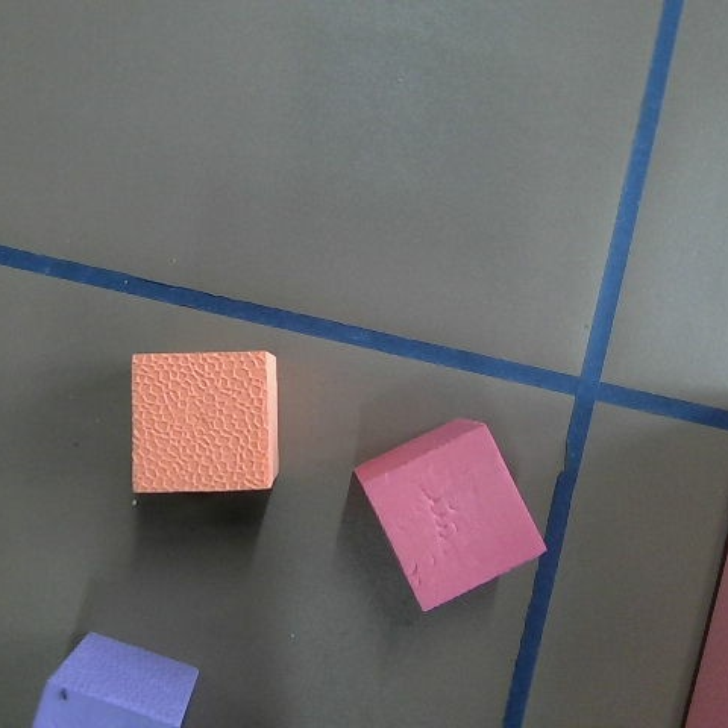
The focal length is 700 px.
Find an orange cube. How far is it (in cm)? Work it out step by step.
Pixel: (203, 408)
Opposite edges: (132, 423), (276, 420)
Size in pixels = sqrt((276 - 132)**2 + (423 - 420)**2) = 144 px
Physical size ~ 6.3 cm
Distance from the camera = focal length * physical size / size in pixels = 700 * 6.3 / 144 = 30.6 cm
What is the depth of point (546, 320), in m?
0.362
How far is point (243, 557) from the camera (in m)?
0.361
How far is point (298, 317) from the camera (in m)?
0.364
